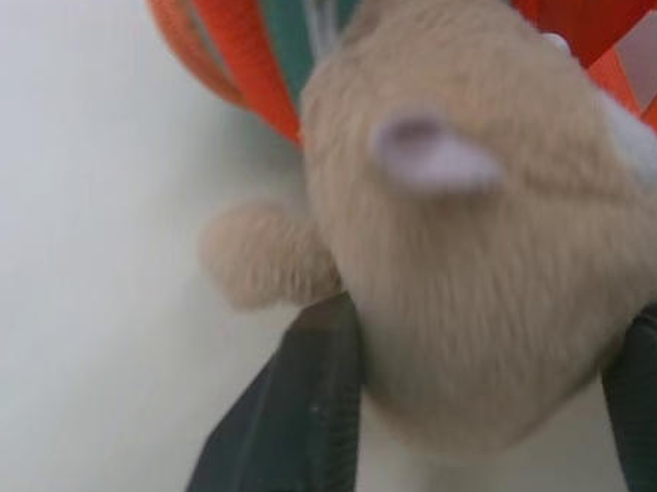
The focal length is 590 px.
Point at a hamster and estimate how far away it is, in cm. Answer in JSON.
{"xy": [487, 220], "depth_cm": 7.7}
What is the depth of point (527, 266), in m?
0.077
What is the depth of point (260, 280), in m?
0.104
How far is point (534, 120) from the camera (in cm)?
7.9
